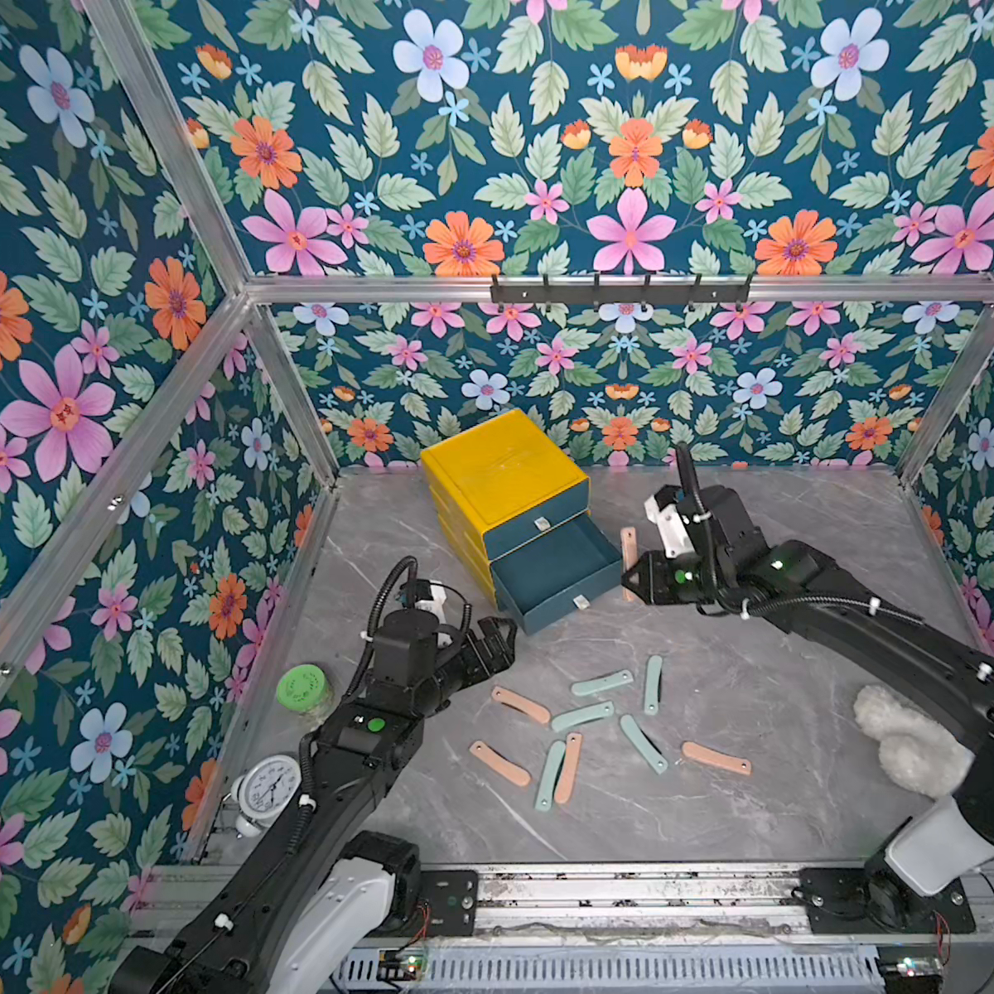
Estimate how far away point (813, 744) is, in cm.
88.3
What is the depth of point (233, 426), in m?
0.965
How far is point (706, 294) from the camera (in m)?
0.933
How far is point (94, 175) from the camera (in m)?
0.692
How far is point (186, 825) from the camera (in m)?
0.850
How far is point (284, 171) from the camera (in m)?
0.824
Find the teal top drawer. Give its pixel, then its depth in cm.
(528, 525), 88.7 cm
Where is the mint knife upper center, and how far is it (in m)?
(624, 677), 0.940 m
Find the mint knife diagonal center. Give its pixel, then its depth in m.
(654, 756), 0.866 m
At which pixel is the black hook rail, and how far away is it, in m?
(697, 293), 0.931 m
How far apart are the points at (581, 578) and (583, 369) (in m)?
0.403
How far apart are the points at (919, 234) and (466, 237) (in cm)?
67.2
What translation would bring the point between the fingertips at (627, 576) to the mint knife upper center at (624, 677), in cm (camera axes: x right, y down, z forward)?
0.4, 16.7, 12.3
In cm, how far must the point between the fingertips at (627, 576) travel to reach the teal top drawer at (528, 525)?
17.2
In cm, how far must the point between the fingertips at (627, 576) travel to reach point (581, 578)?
9.6
